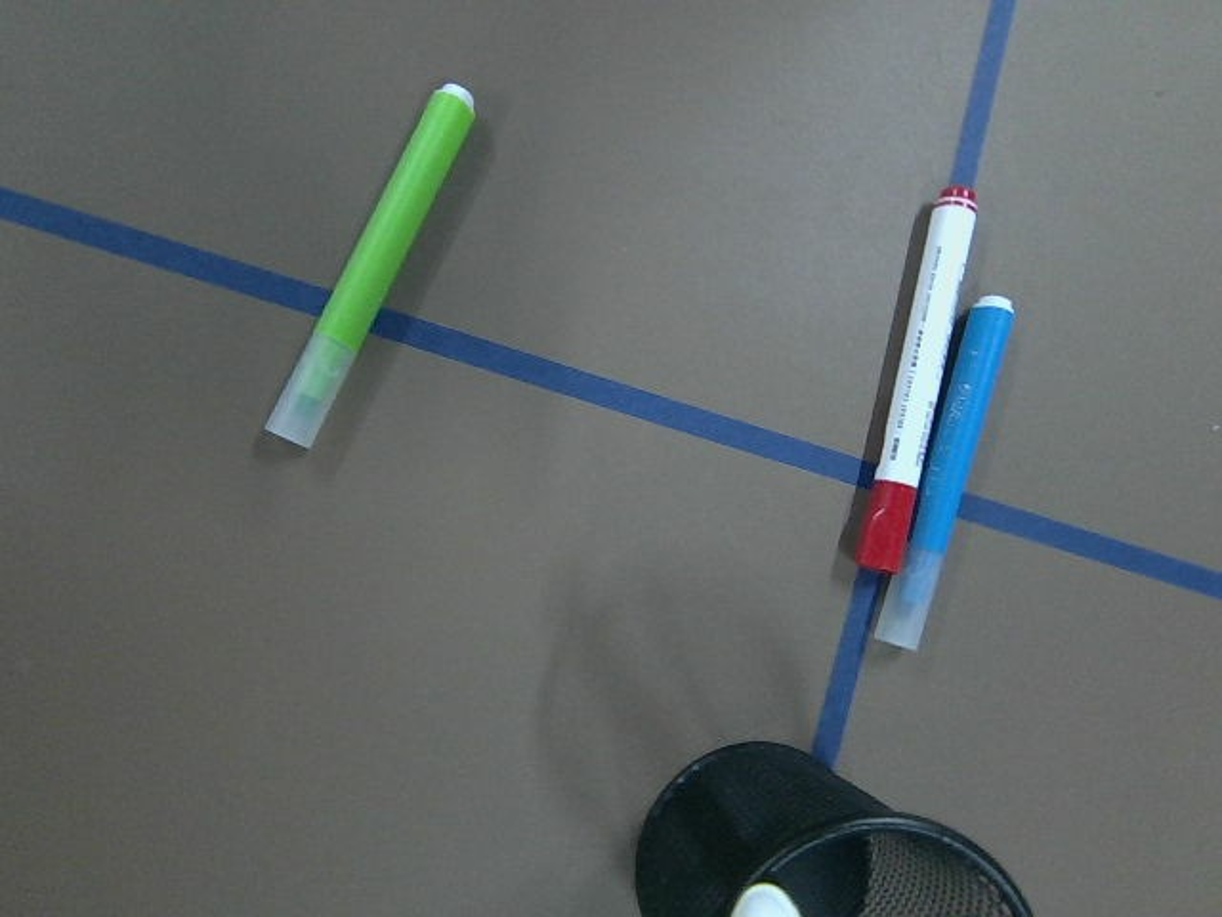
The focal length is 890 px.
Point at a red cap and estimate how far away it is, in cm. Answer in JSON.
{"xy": [892, 501], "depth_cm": 30.8}
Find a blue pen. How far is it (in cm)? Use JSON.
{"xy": [978, 363], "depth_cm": 31.9}
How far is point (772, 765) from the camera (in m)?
0.29
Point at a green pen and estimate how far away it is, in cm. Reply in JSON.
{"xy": [434, 144], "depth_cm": 29.6}
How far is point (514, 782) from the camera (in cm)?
29.2
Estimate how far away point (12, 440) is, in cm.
27.9
